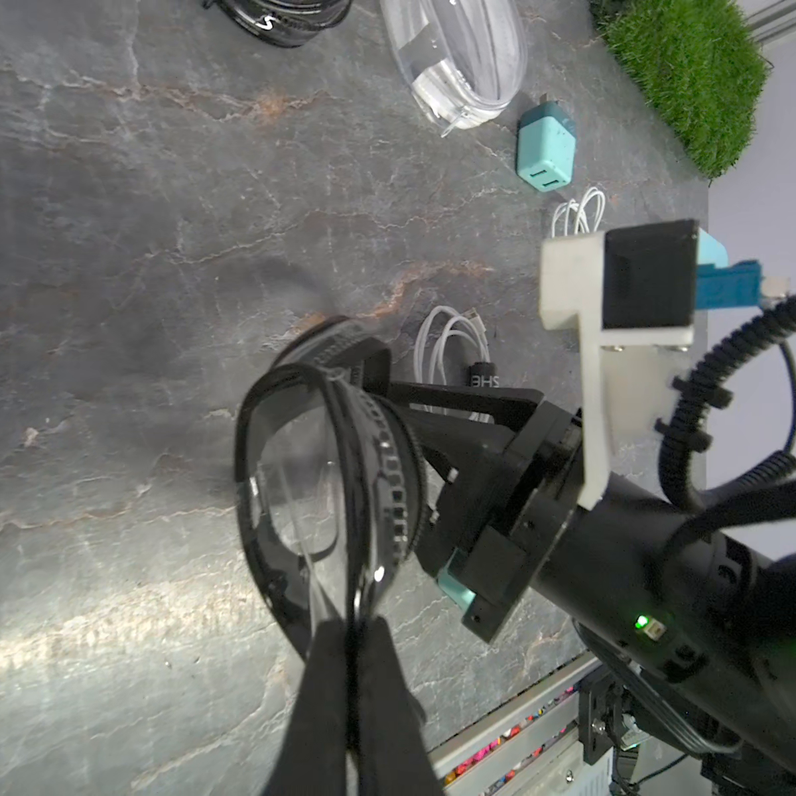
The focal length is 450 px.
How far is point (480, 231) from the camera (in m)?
0.32
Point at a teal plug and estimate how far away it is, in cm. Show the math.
Location: (548, 131)
Edges: (517, 144), (575, 148)
Span in the image = √((575 - 517)² + (148 - 144)²) = 58 px
Actual span ≈ 4.3 cm
Distance = focal length × actual span / span in the image = 450 × 4.3 / 58 = 33.4 cm
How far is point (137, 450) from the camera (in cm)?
18.3
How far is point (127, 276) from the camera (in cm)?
18.0
